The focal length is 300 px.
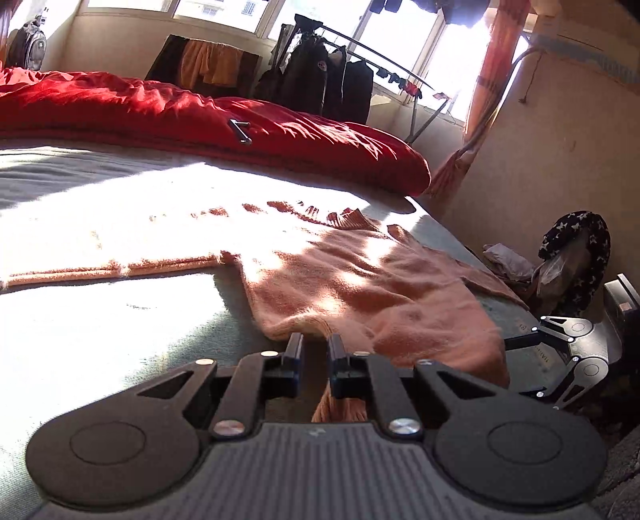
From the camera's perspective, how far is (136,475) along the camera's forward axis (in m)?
0.040

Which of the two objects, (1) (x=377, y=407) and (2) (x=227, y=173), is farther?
(2) (x=227, y=173)

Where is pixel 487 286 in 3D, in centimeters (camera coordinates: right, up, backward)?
(44.0, -4.0, -67.9)

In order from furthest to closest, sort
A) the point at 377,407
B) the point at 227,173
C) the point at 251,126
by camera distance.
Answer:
the point at 251,126 > the point at 227,173 > the point at 377,407

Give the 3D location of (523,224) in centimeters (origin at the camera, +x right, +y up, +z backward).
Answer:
(126.6, 28.3, -150.2)

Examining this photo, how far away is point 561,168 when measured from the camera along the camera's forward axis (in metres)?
1.264

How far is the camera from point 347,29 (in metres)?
1.997

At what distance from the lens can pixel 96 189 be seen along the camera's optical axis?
37.9 cm

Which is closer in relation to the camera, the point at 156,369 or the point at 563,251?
the point at 156,369

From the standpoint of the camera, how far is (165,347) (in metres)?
0.229

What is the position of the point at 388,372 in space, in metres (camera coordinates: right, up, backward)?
(0.022, -0.032, -0.087)

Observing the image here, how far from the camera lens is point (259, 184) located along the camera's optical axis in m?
0.636

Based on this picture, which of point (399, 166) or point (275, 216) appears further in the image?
point (399, 166)

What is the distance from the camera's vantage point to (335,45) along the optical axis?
1455 mm

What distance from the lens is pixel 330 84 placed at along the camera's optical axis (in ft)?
4.823

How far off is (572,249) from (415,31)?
2.584 meters

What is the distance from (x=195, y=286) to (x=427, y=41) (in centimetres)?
329.4

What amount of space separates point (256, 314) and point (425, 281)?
325mm

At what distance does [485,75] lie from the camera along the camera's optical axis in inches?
59.95

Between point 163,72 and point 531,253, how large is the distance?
2391 mm

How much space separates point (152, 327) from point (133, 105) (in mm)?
658

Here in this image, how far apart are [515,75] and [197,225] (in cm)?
233.4

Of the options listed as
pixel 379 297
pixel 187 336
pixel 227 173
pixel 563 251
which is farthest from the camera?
pixel 563 251
